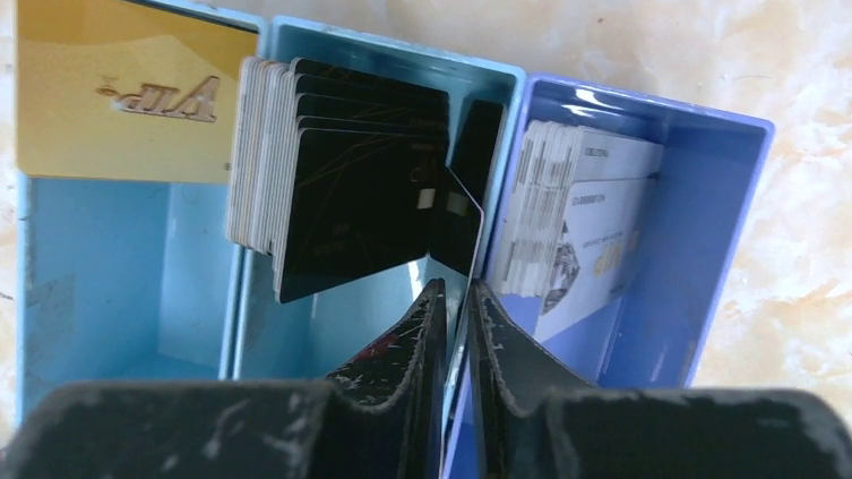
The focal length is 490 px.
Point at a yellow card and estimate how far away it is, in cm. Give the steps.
Pixel: (129, 66)
Endpoints: (130, 179), (137, 3)
Size in pixels = √((137 - 130)² + (179 - 3)²) = 176 px
Actual size ≈ 5.2 cm
Depth = focal length · actual size / size in pixels = 490 · 5.2 / 176 = 14.5 cm
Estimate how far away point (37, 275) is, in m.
0.155
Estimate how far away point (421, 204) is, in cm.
18.6
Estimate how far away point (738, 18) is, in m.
0.200
